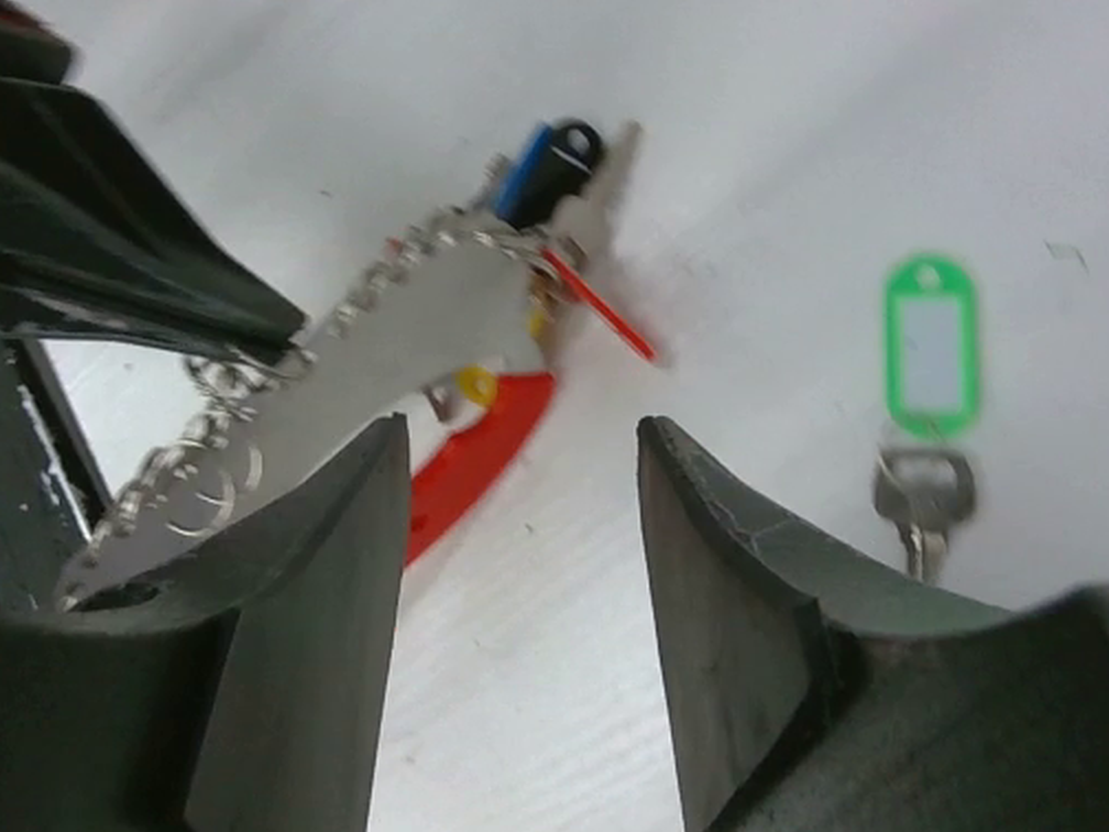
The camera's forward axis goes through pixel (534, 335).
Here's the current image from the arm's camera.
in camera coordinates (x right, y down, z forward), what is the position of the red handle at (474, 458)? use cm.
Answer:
(-1.8, 3.6, 25.1)
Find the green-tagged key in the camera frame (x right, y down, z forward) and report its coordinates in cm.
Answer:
(10.7, -0.8, 22.8)
